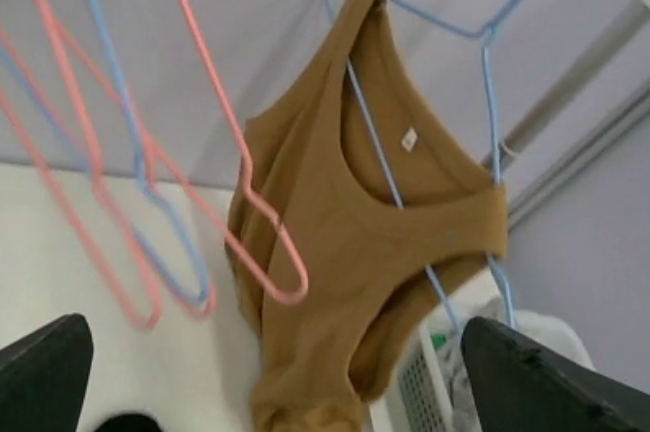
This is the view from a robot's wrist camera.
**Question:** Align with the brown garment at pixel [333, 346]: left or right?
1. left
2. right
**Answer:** 2

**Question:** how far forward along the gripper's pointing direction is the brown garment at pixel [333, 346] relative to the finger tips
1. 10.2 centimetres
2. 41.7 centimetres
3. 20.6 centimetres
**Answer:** 3

